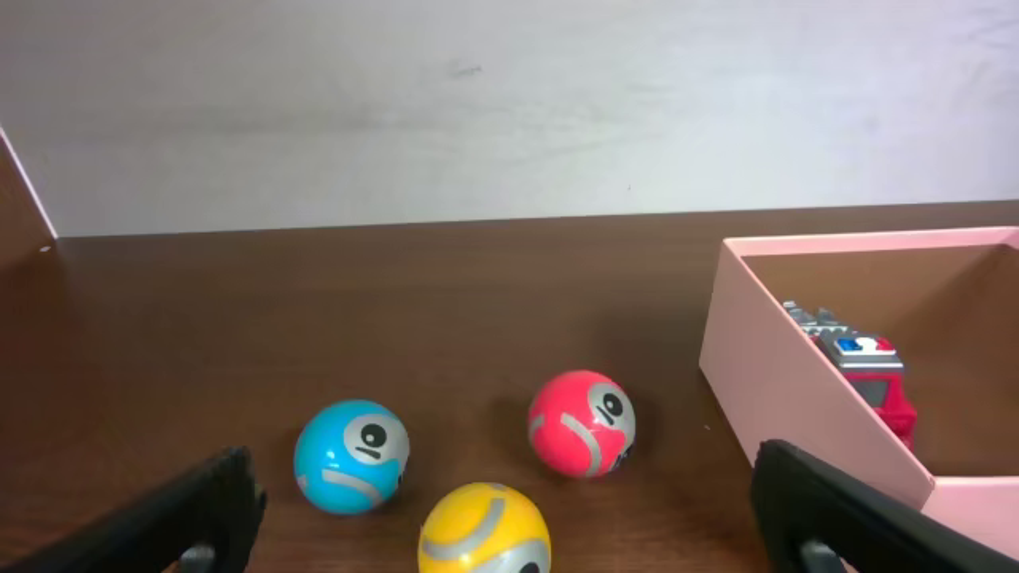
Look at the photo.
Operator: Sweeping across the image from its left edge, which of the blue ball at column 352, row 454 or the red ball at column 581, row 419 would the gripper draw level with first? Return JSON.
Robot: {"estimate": "the blue ball"}
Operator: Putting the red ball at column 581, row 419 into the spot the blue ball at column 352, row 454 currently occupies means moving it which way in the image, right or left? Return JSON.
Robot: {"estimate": "left"}
